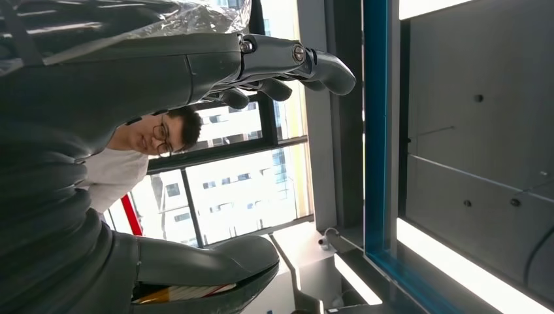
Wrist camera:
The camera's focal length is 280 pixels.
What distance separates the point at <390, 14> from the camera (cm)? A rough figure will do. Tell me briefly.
The distance from the camera to the point at <390, 14> is 162 cm.

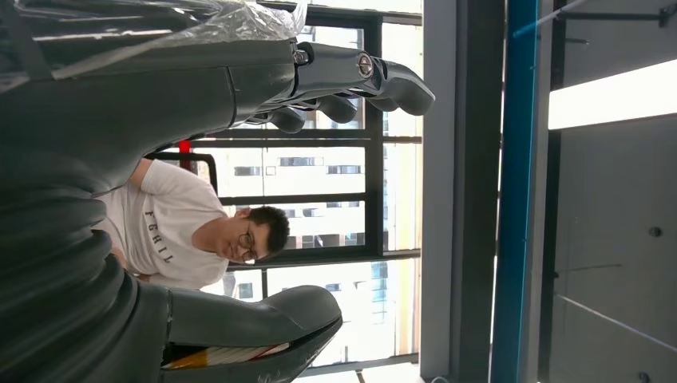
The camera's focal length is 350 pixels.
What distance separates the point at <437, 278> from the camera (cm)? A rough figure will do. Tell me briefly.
The distance from the camera to the point at <437, 278> is 292 cm.

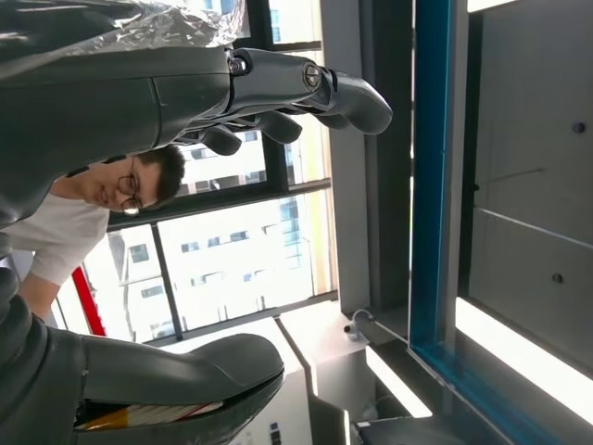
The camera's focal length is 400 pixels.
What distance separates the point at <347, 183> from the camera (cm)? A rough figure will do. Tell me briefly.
The distance from the camera to the point at <347, 183> is 298 cm.

